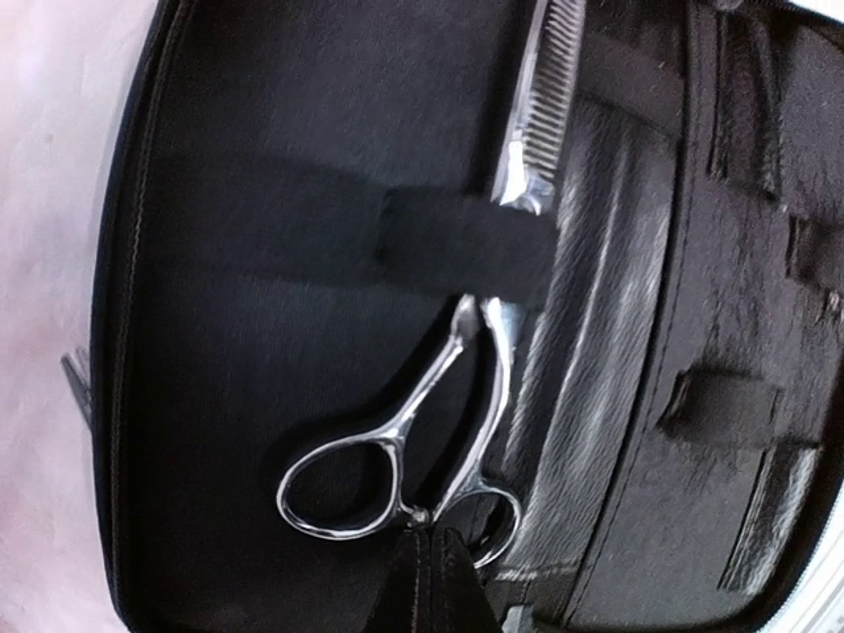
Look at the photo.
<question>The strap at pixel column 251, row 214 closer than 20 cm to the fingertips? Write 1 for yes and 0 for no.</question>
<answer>1</answer>
